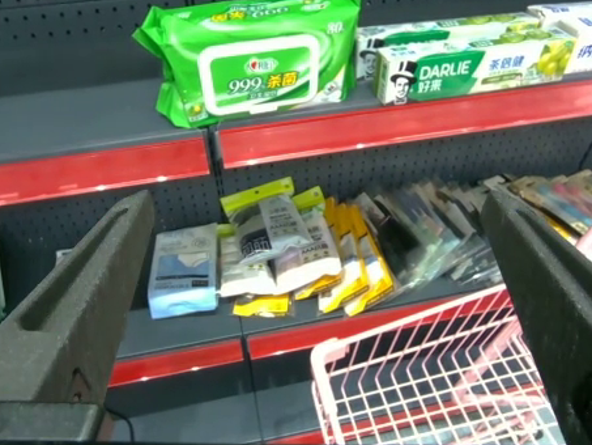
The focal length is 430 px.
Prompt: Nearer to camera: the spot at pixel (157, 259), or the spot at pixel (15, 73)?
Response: the spot at pixel (15, 73)

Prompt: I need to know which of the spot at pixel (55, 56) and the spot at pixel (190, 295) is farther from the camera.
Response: The spot at pixel (190, 295) lies farther out.

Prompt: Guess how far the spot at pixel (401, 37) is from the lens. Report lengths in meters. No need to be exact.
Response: The depth is 0.50 metres.

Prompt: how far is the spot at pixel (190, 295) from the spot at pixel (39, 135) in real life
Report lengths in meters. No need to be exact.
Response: Roughly 0.41 metres in a straight line.

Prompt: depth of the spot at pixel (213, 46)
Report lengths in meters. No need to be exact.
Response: That's 0.39 metres.

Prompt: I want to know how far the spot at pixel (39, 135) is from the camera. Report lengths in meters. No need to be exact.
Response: Close to 0.44 metres.

